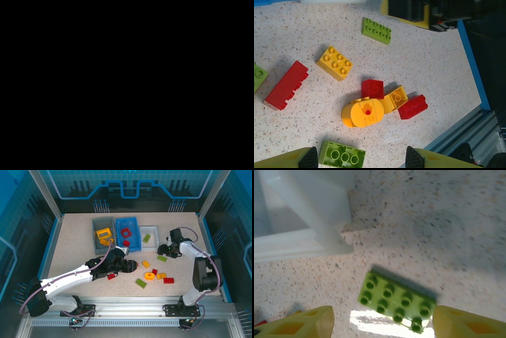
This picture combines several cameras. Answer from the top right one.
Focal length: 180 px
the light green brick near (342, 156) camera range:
258 mm
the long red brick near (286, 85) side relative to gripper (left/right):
Left
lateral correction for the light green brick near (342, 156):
Left
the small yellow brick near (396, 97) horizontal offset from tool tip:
63 mm to the right
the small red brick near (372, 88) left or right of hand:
Right
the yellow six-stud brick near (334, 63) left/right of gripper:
Left
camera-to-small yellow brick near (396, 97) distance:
333 mm
